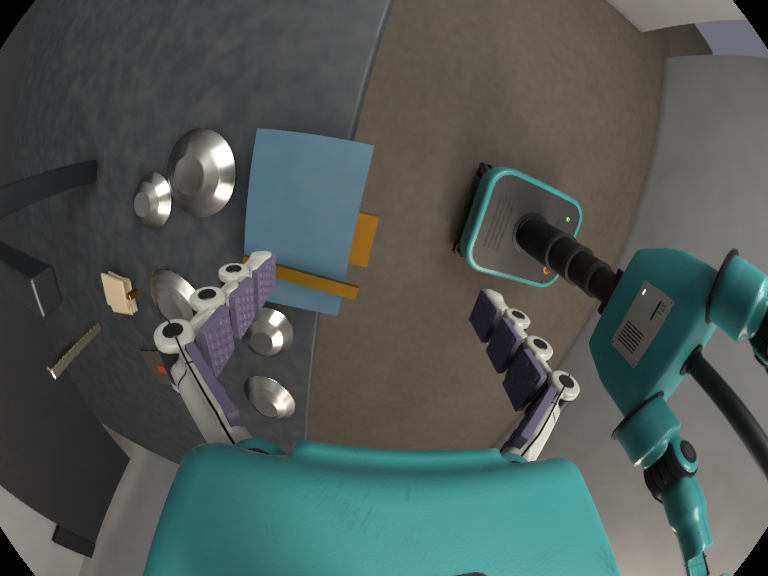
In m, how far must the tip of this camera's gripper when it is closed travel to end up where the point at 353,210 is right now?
0.231

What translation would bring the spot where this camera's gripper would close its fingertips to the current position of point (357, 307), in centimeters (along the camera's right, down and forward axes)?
(-14.3, 10.7, 134.1)

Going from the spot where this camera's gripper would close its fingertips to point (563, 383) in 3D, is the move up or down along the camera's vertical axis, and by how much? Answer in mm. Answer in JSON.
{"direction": "down", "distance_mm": 36}

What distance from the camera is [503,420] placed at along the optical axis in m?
2.121

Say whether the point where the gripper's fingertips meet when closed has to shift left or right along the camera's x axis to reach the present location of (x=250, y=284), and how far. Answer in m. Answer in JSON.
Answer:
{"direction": "left", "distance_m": 0.055}

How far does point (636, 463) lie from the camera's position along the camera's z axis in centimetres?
31.5

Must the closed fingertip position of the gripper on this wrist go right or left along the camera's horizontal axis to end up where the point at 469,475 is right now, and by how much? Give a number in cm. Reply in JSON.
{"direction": "right", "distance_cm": 1.8}

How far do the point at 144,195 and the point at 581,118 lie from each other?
180.6 cm

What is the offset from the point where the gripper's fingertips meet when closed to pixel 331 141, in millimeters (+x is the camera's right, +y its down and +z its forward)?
(-64, -186, 158)

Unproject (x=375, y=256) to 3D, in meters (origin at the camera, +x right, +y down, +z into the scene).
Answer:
(-0.042, -0.157, 1.355)

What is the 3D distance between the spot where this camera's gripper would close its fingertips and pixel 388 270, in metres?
1.248

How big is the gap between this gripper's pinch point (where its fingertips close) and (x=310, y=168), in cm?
25.1

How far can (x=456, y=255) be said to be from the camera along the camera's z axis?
1367 millimetres

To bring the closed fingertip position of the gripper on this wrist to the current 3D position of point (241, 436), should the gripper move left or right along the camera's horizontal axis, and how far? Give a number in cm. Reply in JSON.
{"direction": "left", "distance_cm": 3.3}

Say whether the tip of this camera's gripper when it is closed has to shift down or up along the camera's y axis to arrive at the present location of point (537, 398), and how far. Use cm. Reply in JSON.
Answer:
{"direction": "down", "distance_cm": 4.5}

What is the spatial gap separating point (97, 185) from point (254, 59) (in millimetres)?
459

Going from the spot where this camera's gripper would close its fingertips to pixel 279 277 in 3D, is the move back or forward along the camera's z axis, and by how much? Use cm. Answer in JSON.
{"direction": "forward", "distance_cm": 23.3}

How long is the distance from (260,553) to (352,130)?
43.1 cm

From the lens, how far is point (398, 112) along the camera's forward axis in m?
1.033

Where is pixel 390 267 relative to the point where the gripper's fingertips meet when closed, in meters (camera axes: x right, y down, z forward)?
(0.036, -0.105, 1.237)
